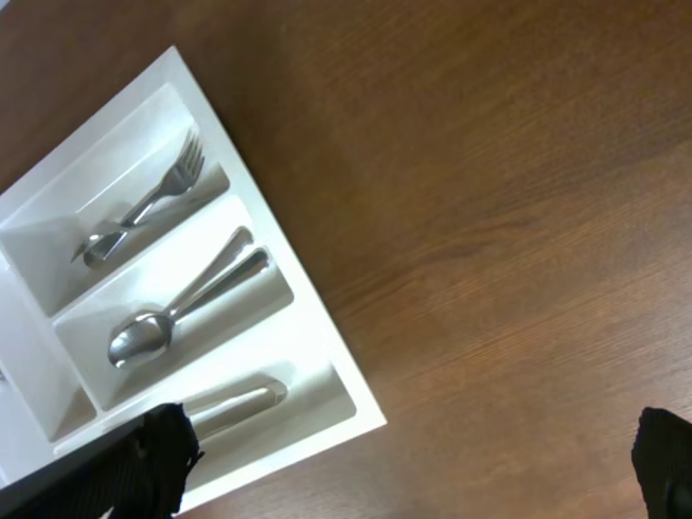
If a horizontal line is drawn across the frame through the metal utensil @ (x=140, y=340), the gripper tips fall below it.
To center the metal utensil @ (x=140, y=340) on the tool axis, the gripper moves 10.1 inches to the left and 7.2 inches down.
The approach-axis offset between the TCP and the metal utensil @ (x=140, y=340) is 11.6 inches.
